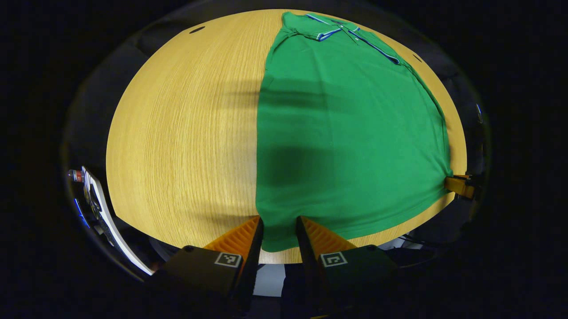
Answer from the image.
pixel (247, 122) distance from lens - 13.2cm
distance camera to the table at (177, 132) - 12.9cm
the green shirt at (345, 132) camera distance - 13.1cm
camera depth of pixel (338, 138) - 13.0cm
